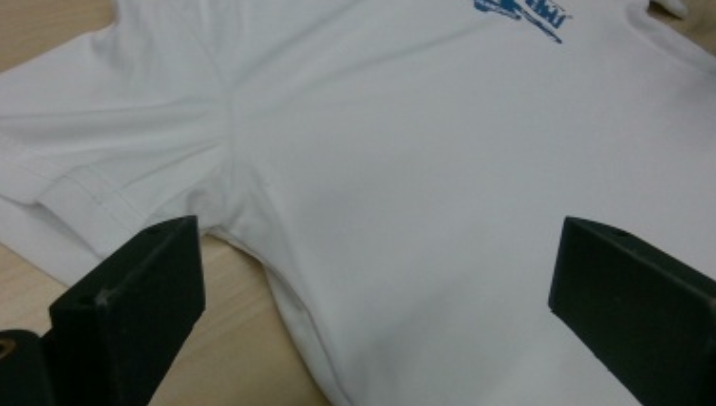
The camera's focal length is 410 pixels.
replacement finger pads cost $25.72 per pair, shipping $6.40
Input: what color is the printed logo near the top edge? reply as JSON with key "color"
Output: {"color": "blue"}
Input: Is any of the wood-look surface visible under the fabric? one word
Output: Yes
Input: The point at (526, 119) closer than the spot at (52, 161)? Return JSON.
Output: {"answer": false}
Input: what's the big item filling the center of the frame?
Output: a white shirt
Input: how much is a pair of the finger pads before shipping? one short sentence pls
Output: A pair of finger pads costs $25.72.
